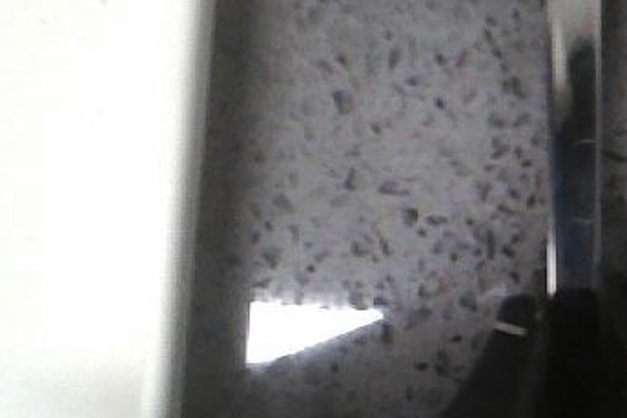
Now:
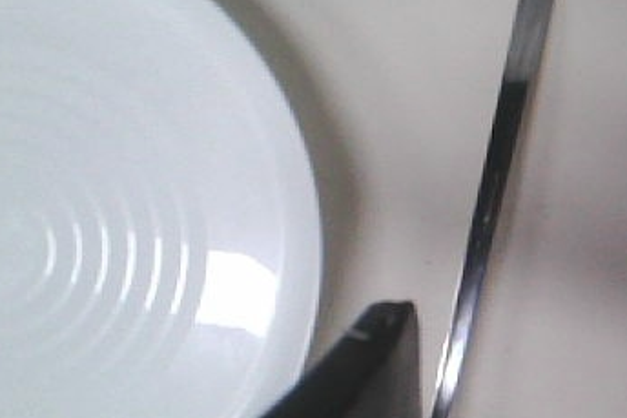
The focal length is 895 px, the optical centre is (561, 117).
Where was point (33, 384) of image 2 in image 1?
out of view
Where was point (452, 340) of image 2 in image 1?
out of view
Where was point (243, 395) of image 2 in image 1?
out of view
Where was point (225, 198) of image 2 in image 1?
out of view
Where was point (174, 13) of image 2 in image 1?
out of view
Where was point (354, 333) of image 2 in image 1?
on the gripper
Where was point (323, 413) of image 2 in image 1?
on the gripper
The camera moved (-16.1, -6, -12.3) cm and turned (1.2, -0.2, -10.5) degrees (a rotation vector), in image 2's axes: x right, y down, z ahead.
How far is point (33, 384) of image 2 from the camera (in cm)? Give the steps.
Same point in image 1: out of view, so can't triangulate
Depth by eye: about 23.8 cm
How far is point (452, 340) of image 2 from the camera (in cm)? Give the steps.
Same point in image 1: out of view, so can't triangulate
Depth by eye: about 24.4 cm
